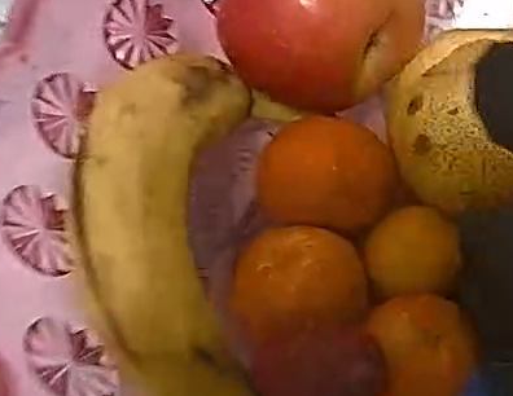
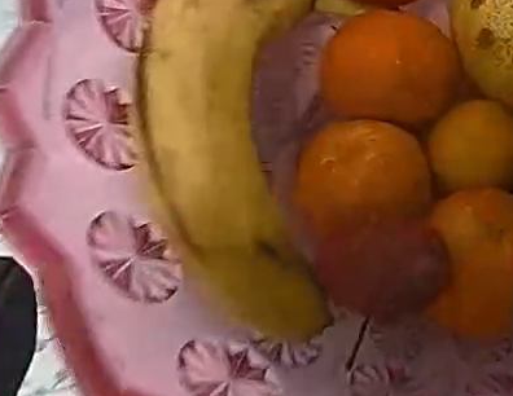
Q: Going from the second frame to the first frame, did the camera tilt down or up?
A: up
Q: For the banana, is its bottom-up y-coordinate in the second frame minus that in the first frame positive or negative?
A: positive
